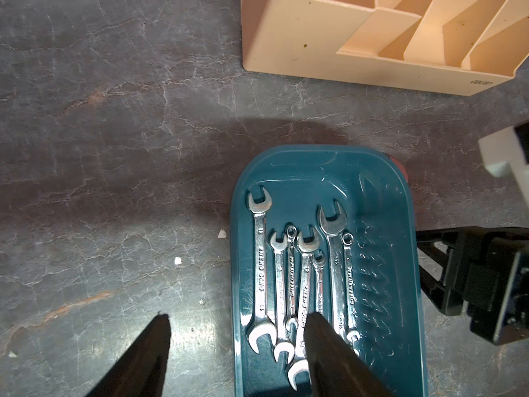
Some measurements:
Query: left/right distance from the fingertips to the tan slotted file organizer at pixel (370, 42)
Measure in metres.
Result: Centering the tool tip on the tan slotted file organizer at pixel (370, 42) calls for a sideways translation of 0.146 metres to the right.
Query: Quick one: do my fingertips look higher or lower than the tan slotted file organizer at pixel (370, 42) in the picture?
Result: The fingertips are lower in the picture.
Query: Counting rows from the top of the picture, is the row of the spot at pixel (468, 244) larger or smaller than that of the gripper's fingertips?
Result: The row number is smaller for the spot at pixel (468, 244).
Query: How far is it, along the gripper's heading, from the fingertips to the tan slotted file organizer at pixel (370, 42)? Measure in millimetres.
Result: Looking down the gripper's axis, the fingertips are behind the tan slotted file organizer at pixel (370, 42) by 230 millimetres.
